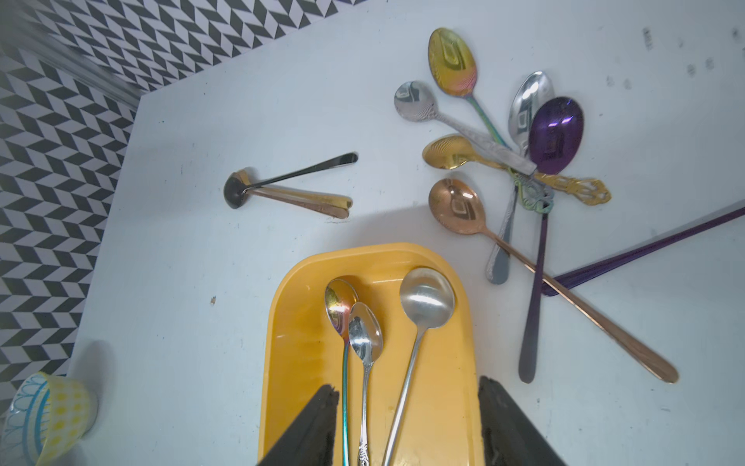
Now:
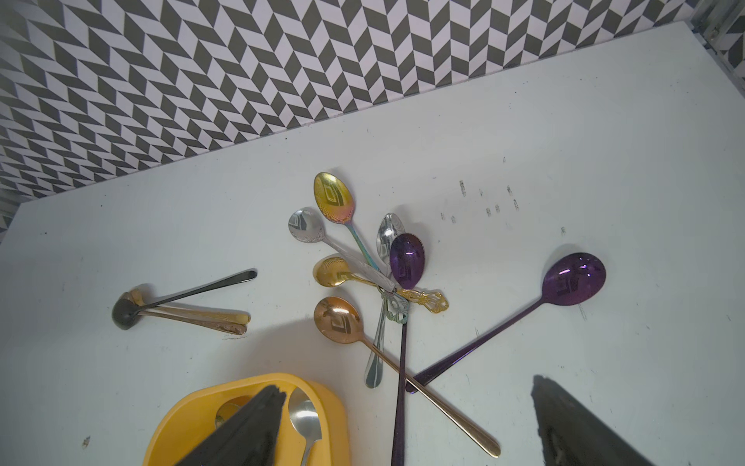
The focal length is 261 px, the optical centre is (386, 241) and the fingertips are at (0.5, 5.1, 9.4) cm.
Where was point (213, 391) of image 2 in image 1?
[331, 257]
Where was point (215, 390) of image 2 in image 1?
[333, 255]
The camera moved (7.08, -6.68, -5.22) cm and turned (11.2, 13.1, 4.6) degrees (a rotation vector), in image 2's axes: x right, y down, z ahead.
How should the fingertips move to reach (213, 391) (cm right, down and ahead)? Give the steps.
Same point in image 1: (331, 257)
Lens distortion: small, but non-square pixels can throw off triangulation
Depth by eye ≈ 22.1 cm
Right of the camera ≈ -14.8 cm
Down from the camera ≈ 11.9 cm
Offset = (right, down, depth) - fingertips = (-14.8, 11.9, 22.1) - (0.5, 5.1, 9.4) = (-15.3, 6.8, 12.7) cm
Is that point where the fingertips would close? no
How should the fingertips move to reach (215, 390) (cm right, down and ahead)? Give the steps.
Same point in image 1: (333, 255)
Lens distortion: small, but non-square pixels can throw off triangulation
Depth by eye ≈ 22.0 cm
Right of the camera ≈ -14.6 cm
Down from the camera ≈ 11.7 cm
Offset = (right, down, depth) - fingertips = (-14.6, 11.7, 22.0) - (0.5, 5.1, 9.4) = (-15.1, 6.6, 12.6) cm
Is that point where the fingertips would close? no
